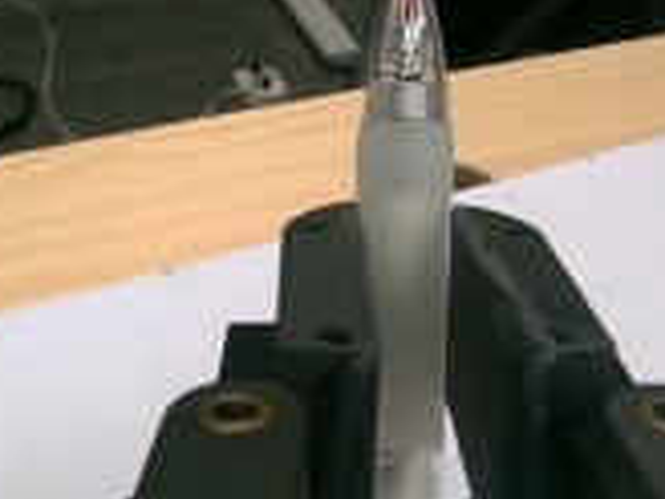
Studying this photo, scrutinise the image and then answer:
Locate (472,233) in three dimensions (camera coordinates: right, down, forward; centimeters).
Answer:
(1.6, -0.2, 10.0)

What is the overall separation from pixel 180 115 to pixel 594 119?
101.3 centimetres

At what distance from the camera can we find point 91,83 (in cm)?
140.8

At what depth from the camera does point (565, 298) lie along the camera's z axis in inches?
3.45

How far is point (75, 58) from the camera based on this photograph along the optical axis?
144.4 centimetres

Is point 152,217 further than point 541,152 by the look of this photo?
No

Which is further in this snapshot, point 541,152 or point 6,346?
point 541,152

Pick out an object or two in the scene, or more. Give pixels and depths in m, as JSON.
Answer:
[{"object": "pen", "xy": [403, 257], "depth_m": 0.101}]

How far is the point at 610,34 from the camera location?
1381 mm

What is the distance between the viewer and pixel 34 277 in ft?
1.084

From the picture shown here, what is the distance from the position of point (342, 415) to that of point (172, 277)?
24.2cm

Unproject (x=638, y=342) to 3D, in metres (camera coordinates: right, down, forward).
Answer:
(0.115, 0.035, 0.329)

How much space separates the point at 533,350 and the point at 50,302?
0.245 meters

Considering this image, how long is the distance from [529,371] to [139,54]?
148.4 centimetres

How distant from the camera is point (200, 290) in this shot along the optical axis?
31.2cm

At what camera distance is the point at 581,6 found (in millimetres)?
1394

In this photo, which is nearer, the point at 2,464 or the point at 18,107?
the point at 2,464

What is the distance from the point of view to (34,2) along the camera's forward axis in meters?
1.534
